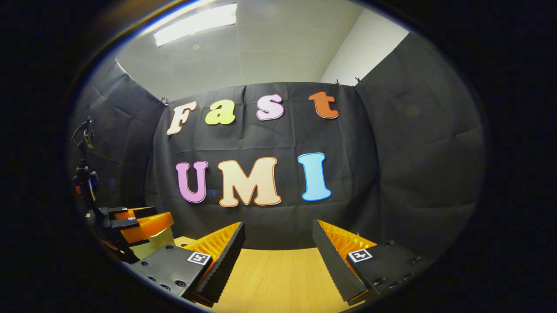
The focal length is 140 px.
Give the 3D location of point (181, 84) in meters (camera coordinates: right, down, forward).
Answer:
(-1.661, -1.720, 1.670)

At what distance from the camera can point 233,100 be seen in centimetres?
92.0

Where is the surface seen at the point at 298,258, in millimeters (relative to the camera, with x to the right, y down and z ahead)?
(108, 475, 547)

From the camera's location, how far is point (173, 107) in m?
1.001

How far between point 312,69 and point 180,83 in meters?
2.247

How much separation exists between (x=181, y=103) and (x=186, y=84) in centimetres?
139.2

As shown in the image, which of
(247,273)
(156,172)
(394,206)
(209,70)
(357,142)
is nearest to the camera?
(247,273)

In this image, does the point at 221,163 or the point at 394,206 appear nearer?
the point at 394,206

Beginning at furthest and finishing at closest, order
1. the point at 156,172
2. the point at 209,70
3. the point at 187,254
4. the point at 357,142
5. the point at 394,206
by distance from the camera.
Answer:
1. the point at 209,70
2. the point at 156,172
3. the point at 357,142
4. the point at 394,206
5. the point at 187,254

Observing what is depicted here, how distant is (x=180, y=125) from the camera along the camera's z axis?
911 millimetres

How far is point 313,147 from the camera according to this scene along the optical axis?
2.419ft

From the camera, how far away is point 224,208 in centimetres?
72.3

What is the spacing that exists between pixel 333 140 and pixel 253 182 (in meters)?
0.513

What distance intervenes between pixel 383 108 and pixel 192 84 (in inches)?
107.32

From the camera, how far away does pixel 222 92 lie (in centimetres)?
96.4

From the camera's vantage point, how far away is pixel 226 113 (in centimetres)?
88.2

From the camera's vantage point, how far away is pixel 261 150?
77.1 cm

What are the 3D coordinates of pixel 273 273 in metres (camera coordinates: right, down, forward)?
(-0.006, 0.475, 0.431)

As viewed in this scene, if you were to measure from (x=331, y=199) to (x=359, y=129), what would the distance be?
0.508 meters

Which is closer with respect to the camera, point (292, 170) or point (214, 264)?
point (214, 264)

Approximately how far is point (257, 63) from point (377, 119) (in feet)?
6.326

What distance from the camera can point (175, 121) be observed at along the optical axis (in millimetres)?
928
